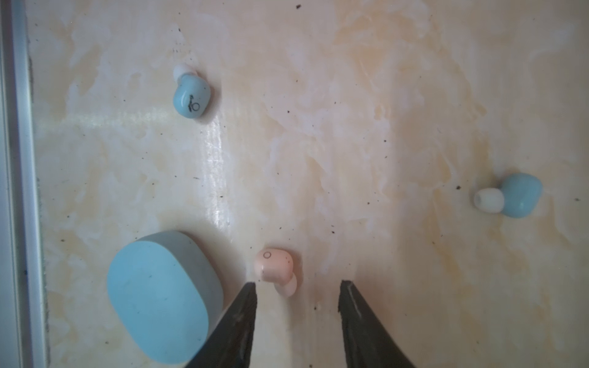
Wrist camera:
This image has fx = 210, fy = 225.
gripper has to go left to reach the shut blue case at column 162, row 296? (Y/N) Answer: Y
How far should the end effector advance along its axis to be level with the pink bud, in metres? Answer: 0.018
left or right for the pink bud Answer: left
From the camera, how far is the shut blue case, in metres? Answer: 0.096
